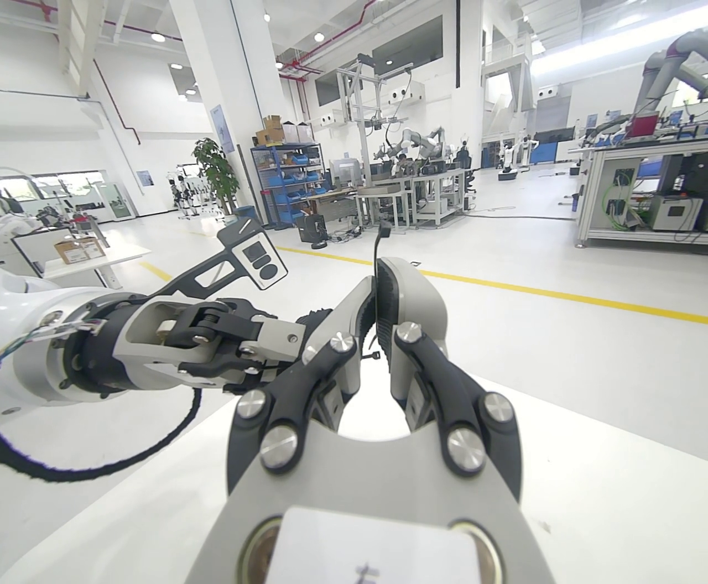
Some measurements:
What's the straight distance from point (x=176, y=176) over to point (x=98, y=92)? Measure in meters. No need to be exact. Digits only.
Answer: 1.92
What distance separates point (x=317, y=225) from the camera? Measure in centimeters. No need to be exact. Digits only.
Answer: 391
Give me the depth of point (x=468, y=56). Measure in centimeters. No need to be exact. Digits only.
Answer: 541
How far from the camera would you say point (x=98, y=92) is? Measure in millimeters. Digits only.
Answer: 5112
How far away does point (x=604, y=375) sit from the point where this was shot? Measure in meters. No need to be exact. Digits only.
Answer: 1.20
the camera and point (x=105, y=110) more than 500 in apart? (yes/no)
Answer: no
